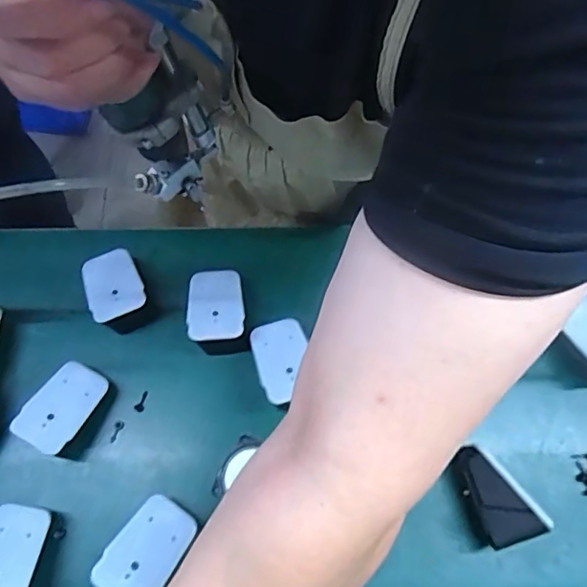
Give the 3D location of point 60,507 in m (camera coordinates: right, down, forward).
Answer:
(-0.179, 0.162, 0.426)

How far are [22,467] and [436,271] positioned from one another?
0.391 m

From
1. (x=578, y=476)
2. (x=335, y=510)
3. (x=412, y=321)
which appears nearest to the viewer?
(x=412, y=321)

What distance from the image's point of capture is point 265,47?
251mm

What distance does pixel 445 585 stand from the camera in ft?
1.417

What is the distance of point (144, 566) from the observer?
0.388m

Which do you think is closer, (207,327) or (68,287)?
(207,327)

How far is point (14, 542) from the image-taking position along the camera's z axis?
393mm

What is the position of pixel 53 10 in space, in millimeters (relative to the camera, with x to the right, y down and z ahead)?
(-85, -100, 180)

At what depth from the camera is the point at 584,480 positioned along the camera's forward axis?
46.1cm

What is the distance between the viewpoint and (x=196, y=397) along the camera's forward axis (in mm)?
477

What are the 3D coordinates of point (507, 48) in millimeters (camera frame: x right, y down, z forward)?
(58, -67, 149)

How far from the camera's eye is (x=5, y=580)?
378 mm

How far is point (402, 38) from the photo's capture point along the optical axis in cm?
18.1

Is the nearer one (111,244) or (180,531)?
(180,531)

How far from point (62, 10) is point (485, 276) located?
172mm

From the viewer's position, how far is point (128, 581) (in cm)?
38.0

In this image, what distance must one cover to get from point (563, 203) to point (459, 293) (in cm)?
4.4

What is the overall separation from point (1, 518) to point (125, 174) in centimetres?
105.0

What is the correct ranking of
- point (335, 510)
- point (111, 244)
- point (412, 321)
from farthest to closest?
1. point (111, 244)
2. point (335, 510)
3. point (412, 321)

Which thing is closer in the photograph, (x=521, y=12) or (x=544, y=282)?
(x=521, y=12)

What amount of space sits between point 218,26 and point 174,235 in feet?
0.945
